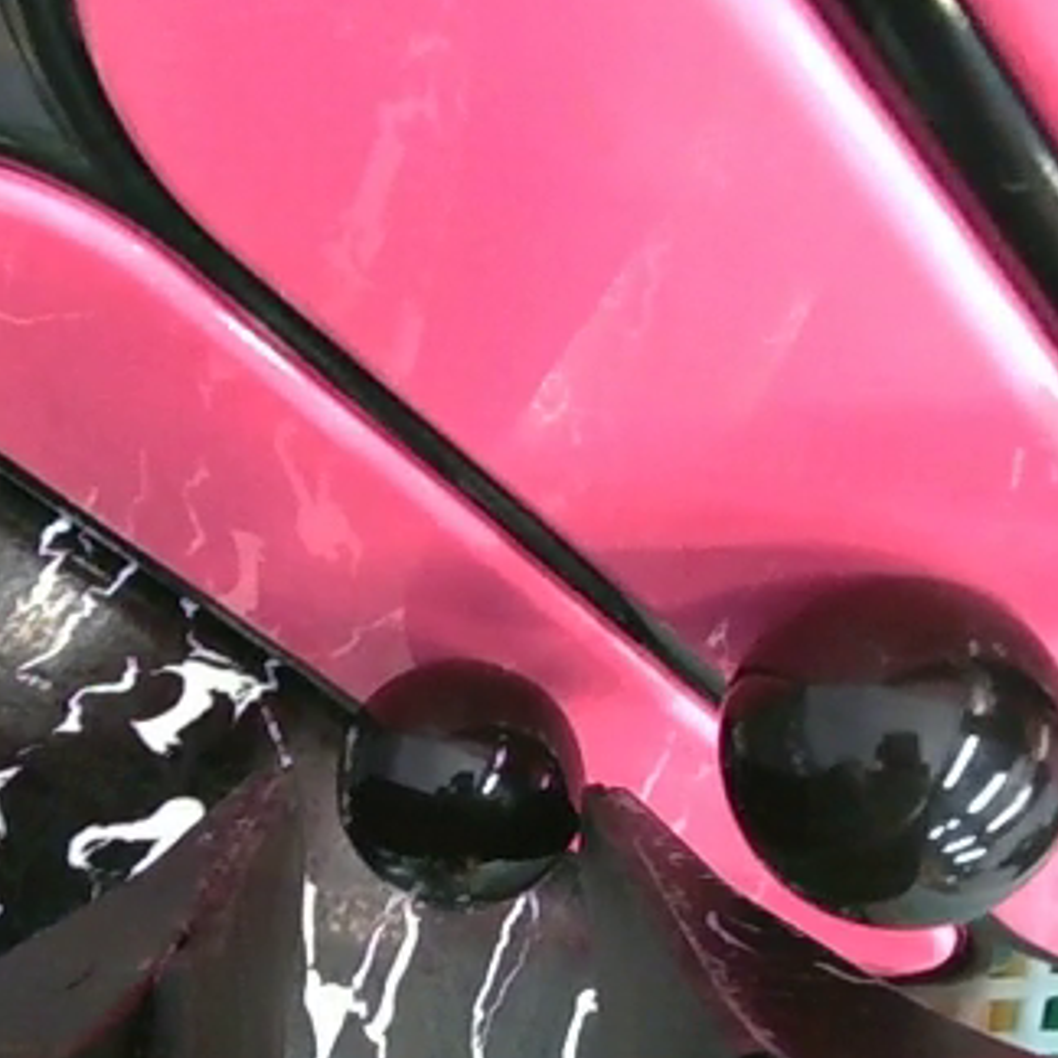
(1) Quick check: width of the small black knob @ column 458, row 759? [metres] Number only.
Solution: 0.027
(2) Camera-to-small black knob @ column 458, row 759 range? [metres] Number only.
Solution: 0.139
